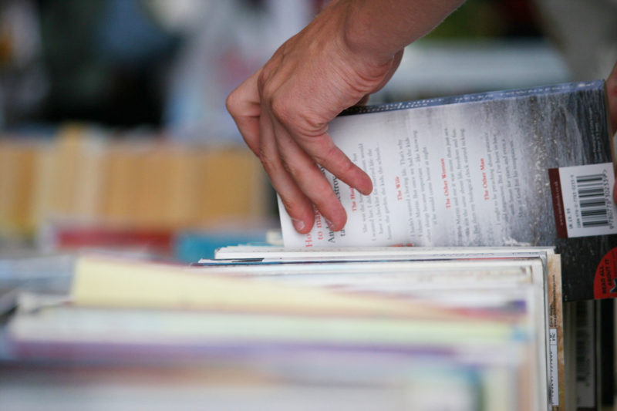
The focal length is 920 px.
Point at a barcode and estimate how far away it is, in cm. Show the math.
Position in the image: (592, 200)
Opposite edges: (588, 175), (595, 226)
Size in the image = sqrt((595 - 588)^2 + (226 - 175)^2) = 51 px
Real size: about 3.0 cm
Depth = focal length * real size / size in the image = 920 * 3.0 / 51 = 54.1 cm
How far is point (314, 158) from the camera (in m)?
0.570
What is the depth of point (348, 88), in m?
0.548
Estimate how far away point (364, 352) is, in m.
0.375
